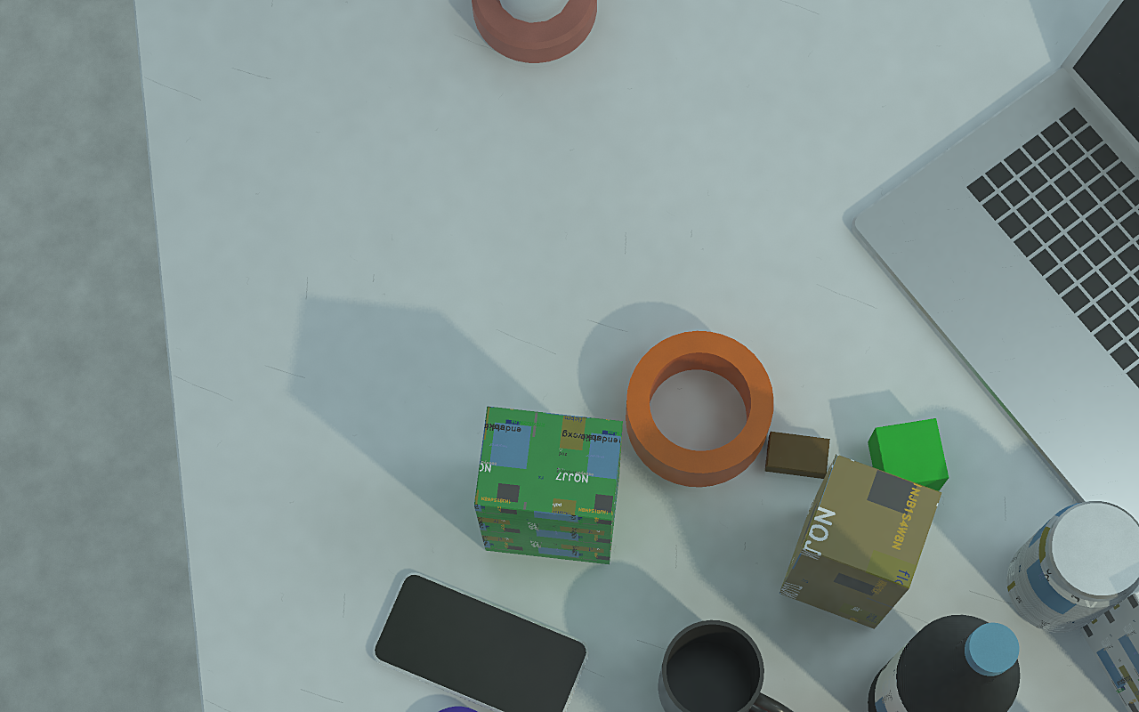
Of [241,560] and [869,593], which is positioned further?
[241,560]

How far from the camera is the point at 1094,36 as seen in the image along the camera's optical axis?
163.8 cm

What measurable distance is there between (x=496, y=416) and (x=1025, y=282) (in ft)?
1.493

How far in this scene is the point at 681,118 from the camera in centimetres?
169.1

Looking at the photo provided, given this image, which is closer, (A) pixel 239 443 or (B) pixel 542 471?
(B) pixel 542 471

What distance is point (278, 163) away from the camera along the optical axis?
1683 millimetres

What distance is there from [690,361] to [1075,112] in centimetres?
37.2

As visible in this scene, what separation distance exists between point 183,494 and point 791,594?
1.529 ft

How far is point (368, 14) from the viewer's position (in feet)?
5.636

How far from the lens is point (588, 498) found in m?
1.436

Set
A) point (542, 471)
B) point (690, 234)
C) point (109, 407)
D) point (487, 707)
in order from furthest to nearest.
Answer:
point (109, 407) > point (690, 234) > point (487, 707) > point (542, 471)

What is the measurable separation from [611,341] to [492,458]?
229 mm

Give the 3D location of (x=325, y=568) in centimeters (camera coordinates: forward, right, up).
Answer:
(159.3, -18.4, -16.0)

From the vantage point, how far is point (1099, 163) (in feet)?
5.456

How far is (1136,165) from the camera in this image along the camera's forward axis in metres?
1.663

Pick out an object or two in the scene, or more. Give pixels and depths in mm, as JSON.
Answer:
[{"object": "bottle", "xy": [950, 669], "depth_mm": 1333}]

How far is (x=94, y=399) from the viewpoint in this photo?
258.5 centimetres

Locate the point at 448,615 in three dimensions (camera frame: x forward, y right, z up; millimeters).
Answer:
(1574, -90, -193)
